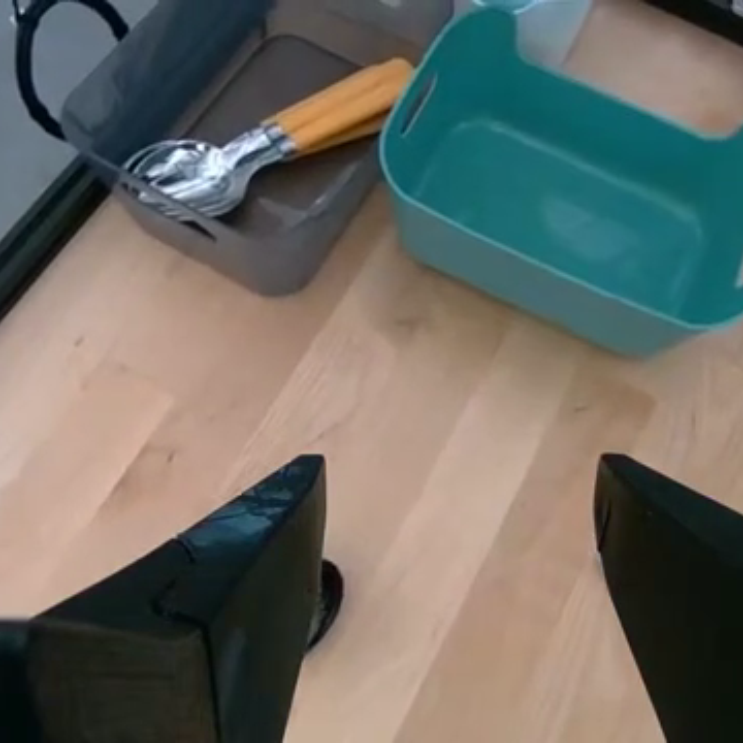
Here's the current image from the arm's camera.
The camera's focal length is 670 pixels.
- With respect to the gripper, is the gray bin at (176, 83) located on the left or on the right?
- My answer: left.
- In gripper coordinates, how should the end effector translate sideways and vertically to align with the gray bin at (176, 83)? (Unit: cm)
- To line the gripper up with the gray bin at (176, 83) in its own frame, it should move 14.6 centimeters left and 8.6 centimeters up.
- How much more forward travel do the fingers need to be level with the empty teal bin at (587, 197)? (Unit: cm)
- The empty teal bin at (587, 197) is 34.1 centimeters ahead.
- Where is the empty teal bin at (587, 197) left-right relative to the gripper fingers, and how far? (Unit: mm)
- Looks like 110 millimeters right.
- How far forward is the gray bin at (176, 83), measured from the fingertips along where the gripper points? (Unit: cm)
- Approximately 34.8 centimeters.
